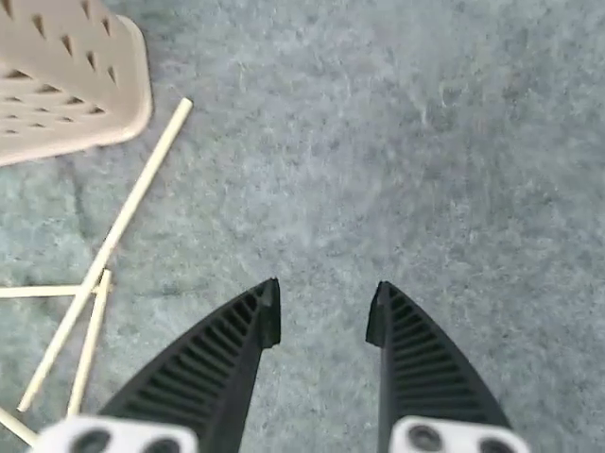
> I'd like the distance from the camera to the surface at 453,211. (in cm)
approximately 20.3 cm
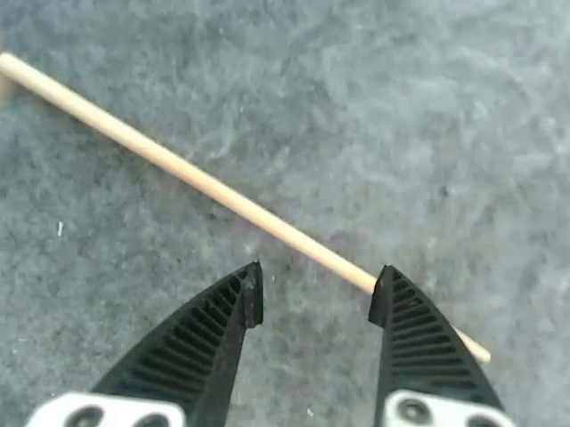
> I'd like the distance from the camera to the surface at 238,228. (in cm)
approximately 14.5 cm
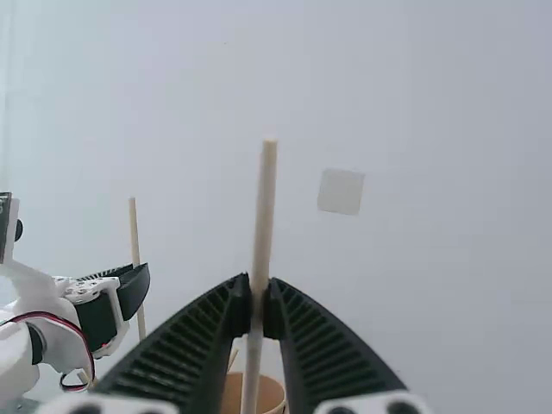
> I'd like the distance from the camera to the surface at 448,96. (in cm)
approximately 48.2 cm
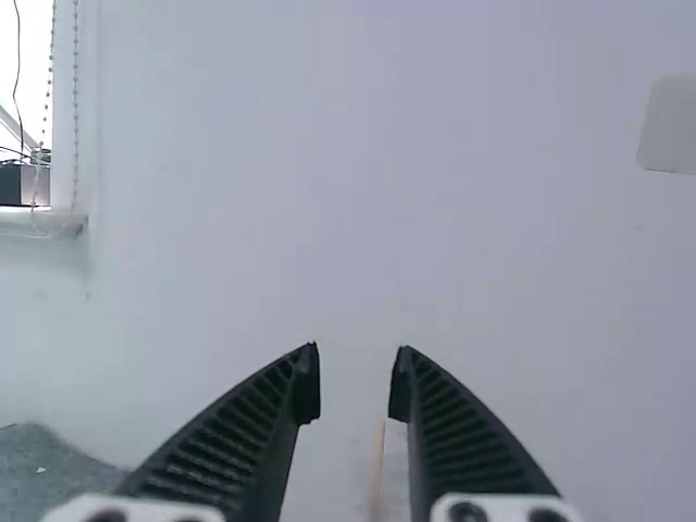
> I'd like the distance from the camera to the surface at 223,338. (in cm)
approximately 44.7 cm
